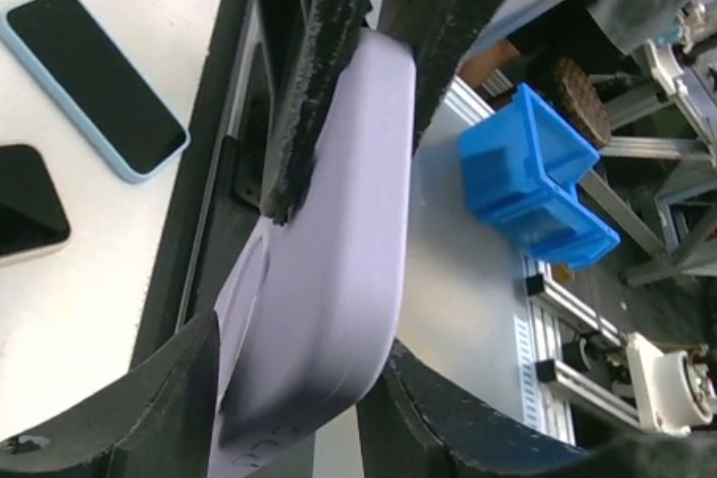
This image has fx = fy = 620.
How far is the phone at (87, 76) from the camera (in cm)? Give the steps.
Real span ≈ 14.8 cm
Edge pixels: (26, 4), (163, 166)
Apparent span = √((163 − 26)² + (166 − 4)²) = 212 px
Depth = focal length × real span / apparent span = 620 × 14.8 / 212 = 43.3 cm
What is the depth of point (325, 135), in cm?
11.7
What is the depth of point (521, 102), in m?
0.785
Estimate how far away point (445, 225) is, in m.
0.765
